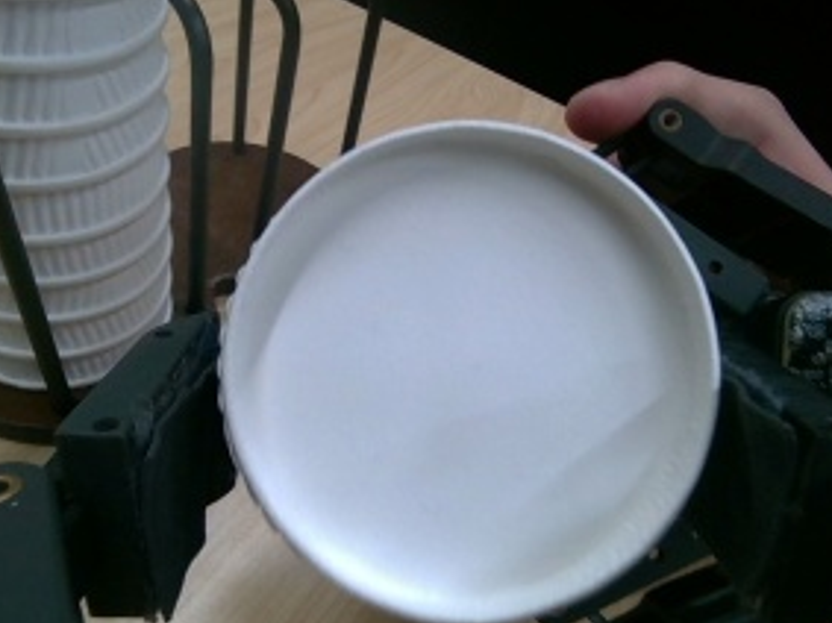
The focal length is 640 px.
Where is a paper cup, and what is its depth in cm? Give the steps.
Location: (468, 357)
Opposite edges: (296, 198), (648, 549)
Span in pixels = √((648 - 296)² + (549 - 198)²) = 497 px
Physical span ≈ 6.1 cm
Depth = focal length · physical span / span in pixels = 640 · 6.1 / 497 = 7.9 cm
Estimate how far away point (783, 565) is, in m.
0.07
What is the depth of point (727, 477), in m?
0.08
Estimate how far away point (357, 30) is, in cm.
51.2
